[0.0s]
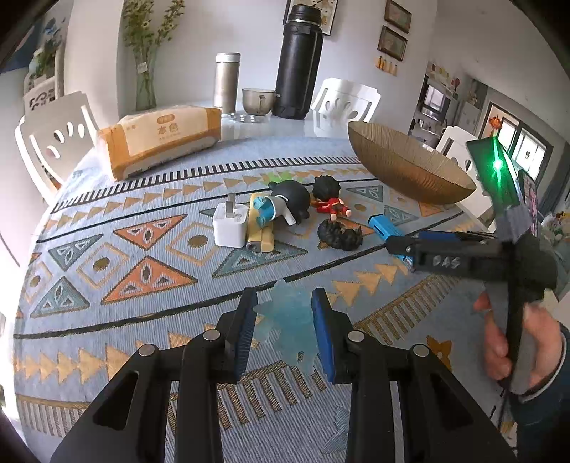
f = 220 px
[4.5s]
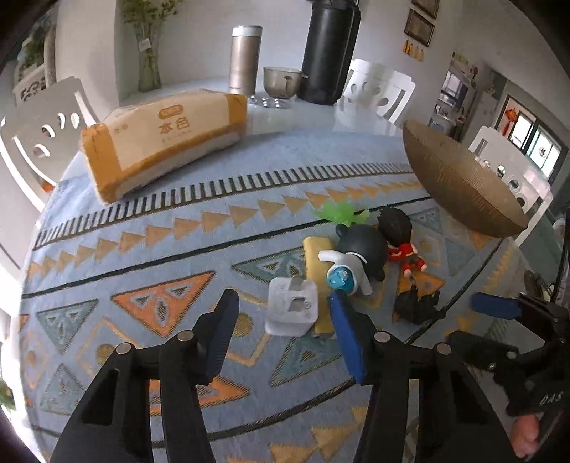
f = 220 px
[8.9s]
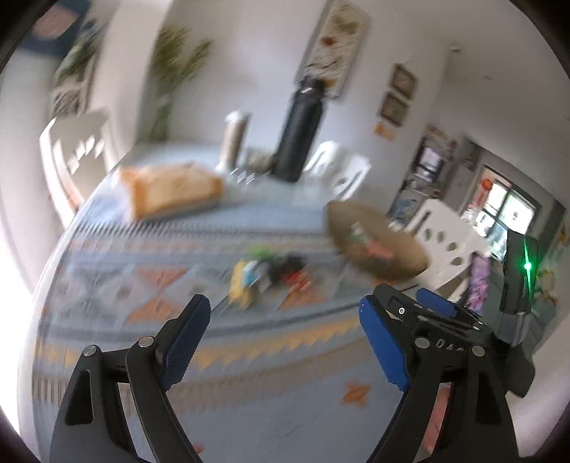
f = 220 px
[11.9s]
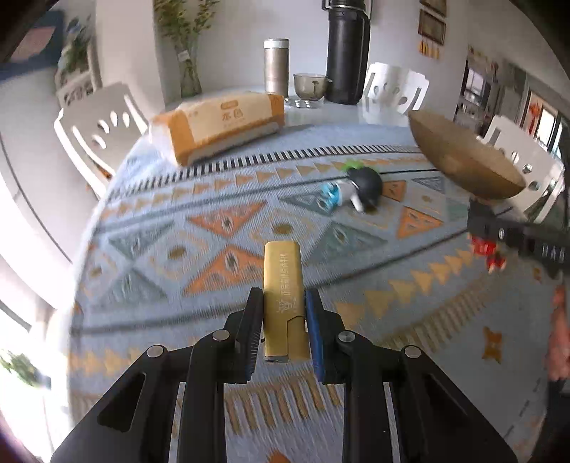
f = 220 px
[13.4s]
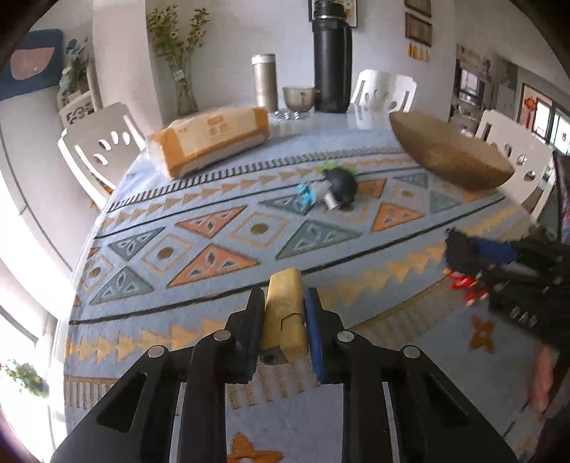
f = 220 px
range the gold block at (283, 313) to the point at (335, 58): 664 mm
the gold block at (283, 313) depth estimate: 102 mm
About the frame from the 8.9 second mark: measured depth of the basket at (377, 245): 464 mm
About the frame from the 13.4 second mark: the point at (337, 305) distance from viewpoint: 152 mm
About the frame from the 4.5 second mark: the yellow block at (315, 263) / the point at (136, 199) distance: 184 mm
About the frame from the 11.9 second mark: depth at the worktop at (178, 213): 213 mm
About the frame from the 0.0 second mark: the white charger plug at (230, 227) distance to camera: 172 mm
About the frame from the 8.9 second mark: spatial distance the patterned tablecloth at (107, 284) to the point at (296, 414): 269 mm
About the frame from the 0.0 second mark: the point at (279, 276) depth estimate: 173 mm
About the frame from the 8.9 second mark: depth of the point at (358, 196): 1556 mm
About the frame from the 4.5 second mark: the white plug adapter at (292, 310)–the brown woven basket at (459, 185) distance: 221 mm
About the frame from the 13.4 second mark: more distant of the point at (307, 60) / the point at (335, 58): The point at (307, 60)
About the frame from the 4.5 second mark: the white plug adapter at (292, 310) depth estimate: 111 mm
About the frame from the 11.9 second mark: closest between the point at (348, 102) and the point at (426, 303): The point at (426, 303)
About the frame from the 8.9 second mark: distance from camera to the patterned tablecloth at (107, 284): 211 mm
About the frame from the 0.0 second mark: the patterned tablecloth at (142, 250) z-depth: 170 mm
